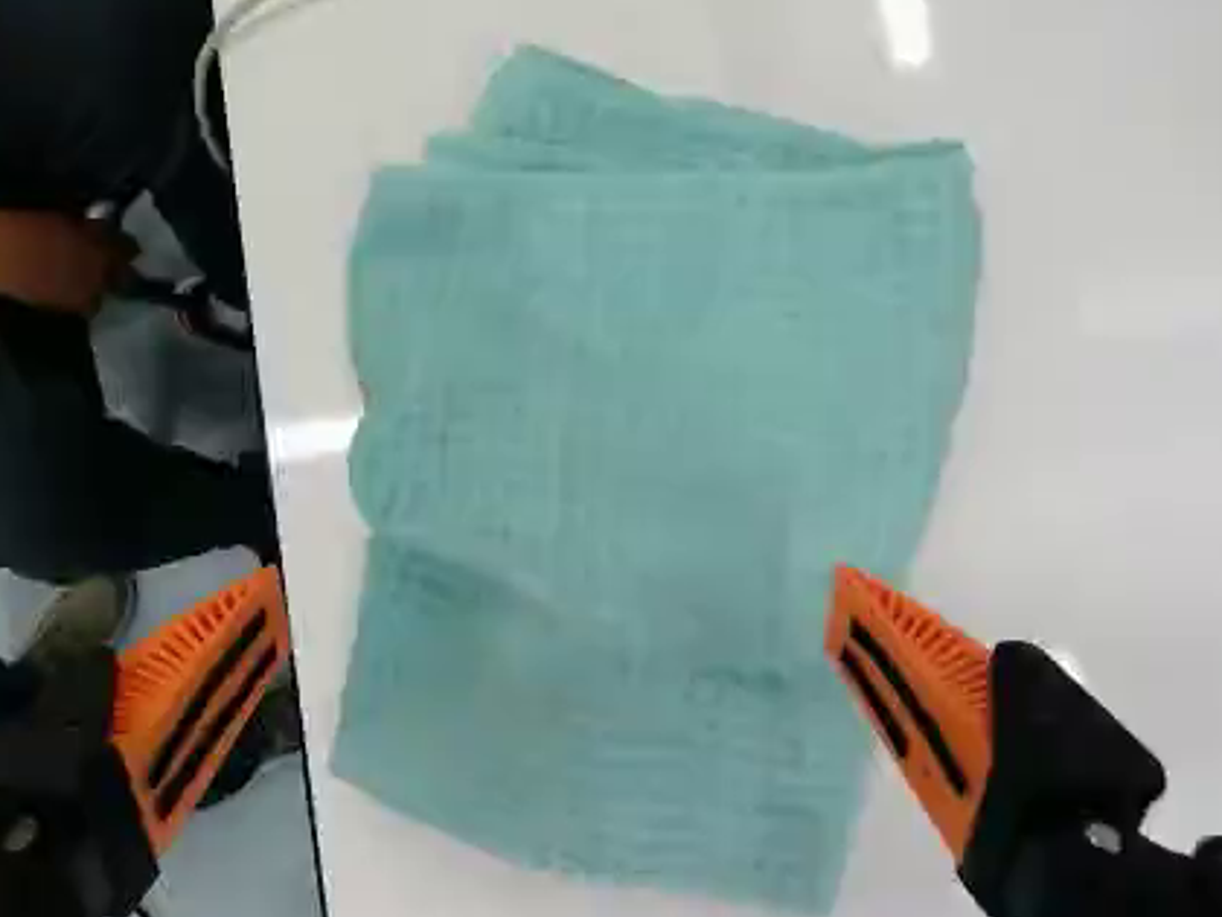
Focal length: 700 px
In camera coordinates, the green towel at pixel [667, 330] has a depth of 21.3 cm.
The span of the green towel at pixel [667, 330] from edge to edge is 16.9 cm.
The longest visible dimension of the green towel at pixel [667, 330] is 24.0 cm.
